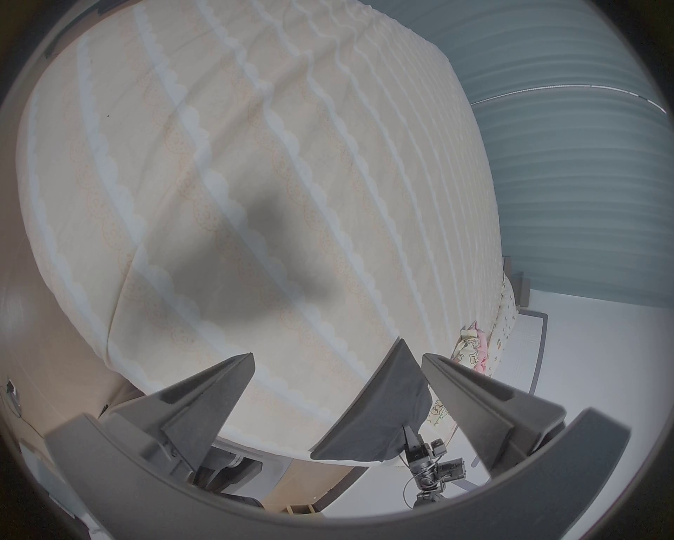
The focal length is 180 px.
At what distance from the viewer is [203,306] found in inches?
4.68

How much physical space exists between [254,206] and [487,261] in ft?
2.974

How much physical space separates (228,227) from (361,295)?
156 millimetres

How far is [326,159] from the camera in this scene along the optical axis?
0.169 m

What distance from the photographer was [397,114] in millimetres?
232

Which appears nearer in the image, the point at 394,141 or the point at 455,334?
the point at 394,141

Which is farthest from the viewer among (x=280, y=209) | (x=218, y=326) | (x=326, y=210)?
(x=326, y=210)

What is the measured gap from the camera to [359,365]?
0.225 metres

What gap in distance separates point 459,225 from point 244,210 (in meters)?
0.473

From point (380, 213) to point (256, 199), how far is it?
148mm

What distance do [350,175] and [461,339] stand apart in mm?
619

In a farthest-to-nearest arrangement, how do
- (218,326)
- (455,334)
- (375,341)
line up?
(455,334) > (375,341) > (218,326)

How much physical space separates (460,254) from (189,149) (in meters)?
0.536

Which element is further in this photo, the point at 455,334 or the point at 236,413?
the point at 455,334

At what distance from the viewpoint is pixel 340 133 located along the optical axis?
0.175 metres

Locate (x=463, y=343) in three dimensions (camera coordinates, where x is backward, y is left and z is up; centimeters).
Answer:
(-47.7, -40.1, -23.0)

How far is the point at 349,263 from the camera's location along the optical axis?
7.82 inches

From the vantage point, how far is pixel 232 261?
5.13 inches

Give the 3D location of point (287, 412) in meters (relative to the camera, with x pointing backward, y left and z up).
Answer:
(-0.167, 0.054, -0.158)

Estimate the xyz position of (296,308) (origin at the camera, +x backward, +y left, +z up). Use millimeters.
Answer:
(-167, 37, -36)

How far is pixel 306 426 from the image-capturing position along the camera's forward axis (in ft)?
0.602

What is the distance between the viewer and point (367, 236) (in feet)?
0.692

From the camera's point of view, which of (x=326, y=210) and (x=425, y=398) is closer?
(x=326, y=210)
